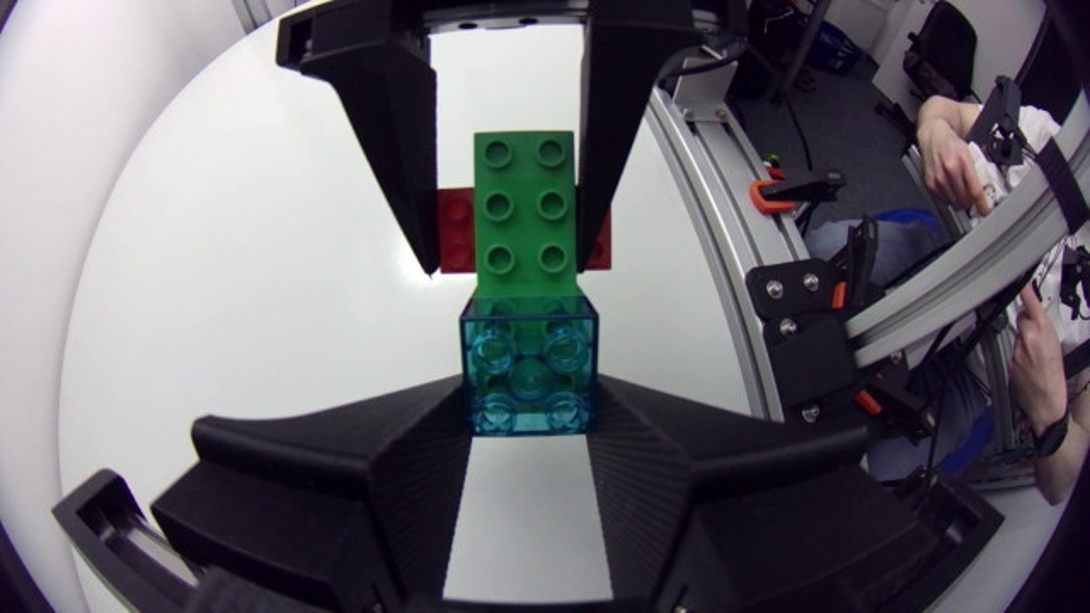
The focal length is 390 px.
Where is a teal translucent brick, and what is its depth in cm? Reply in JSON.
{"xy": [528, 332], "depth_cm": 9.2}
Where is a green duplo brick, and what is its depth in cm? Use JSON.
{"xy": [523, 160], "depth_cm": 11.3}
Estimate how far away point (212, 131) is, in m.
0.392
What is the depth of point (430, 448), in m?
0.064
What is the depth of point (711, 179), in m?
0.281
